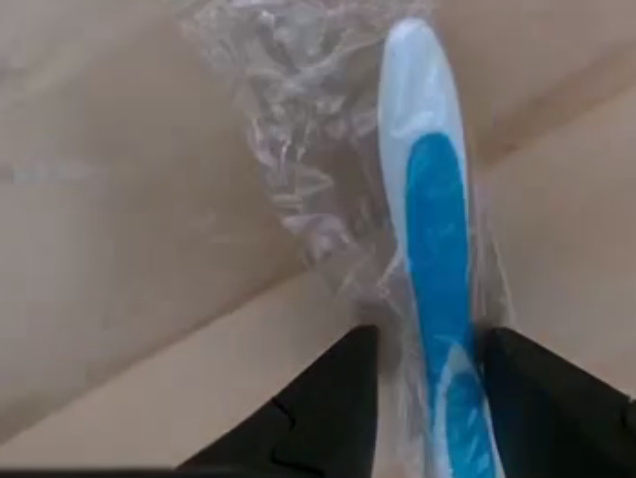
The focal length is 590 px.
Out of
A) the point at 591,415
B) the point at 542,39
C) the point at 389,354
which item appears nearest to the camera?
the point at 591,415

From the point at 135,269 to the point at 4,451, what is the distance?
5.3 cm

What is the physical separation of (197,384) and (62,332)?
2.6 cm

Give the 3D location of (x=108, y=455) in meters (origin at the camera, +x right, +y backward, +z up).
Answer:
(-0.043, -0.125, -0.045)

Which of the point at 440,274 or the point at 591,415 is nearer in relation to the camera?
the point at 591,415

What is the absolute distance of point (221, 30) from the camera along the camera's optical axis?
3.62 inches

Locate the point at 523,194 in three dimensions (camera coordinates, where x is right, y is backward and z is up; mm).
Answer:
(36, -99, 8)

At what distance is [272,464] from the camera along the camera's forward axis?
0.061 metres

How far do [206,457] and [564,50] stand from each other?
0.077m

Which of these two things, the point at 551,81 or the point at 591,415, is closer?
the point at 591,415

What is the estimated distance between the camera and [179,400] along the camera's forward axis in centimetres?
11.9

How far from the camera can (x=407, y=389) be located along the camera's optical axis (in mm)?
114

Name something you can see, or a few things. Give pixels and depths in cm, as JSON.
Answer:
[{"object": "blue-and-white toothbrush", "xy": [420, 159], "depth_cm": 9.2}]

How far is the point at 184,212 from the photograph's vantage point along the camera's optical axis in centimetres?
10.4

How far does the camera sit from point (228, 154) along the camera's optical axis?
0.099m

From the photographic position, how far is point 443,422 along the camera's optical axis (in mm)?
110

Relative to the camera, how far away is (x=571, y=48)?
3.52 inches

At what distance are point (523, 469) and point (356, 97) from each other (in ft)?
0.203
